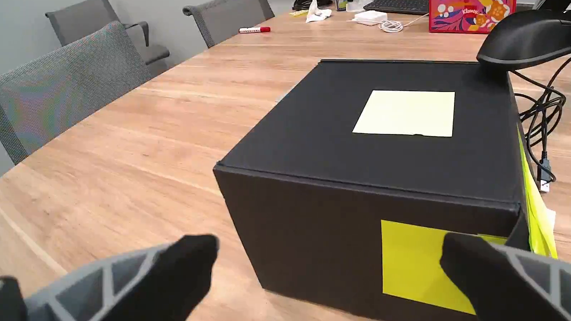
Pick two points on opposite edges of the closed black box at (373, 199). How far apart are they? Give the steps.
Physical span ≈ 26.1 cm
Edges: (349, 312), (405, 60)
Span in pixels = sqrt((405 - 349)^2 + (312 - 60)^2) = 258 px
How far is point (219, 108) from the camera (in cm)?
72.5
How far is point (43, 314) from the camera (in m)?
0.058
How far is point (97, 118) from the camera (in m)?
0.794
